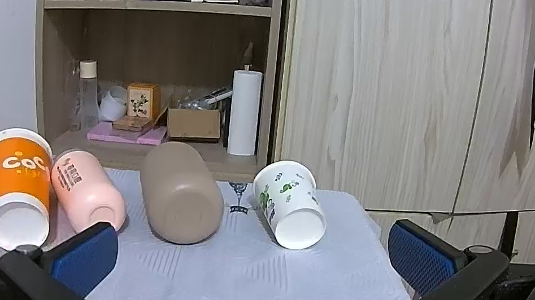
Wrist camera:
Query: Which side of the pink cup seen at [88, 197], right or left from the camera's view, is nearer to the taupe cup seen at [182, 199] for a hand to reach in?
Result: Right.
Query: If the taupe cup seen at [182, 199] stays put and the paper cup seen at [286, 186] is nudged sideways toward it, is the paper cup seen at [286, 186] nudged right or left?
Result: Left.
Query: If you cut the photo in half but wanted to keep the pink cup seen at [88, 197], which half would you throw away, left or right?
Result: Right.
